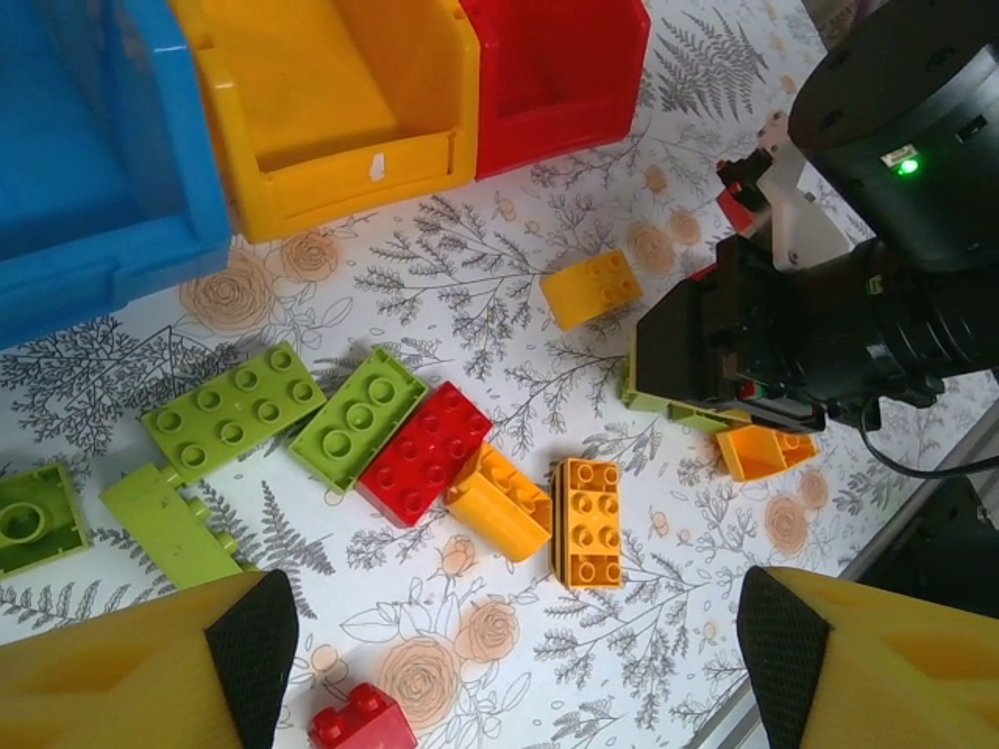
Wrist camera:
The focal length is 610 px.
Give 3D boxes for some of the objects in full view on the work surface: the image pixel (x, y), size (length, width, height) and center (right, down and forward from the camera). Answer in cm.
1. orange toy brick: [489, 495]; [5.1, 3.9, 3.7]; [-0.2, 5.9, 28.6] cm
2. orange toy brick: [586, 554]; [6.2, 3.4, 2.4]; [4.2, 7.7, 31.1] cm

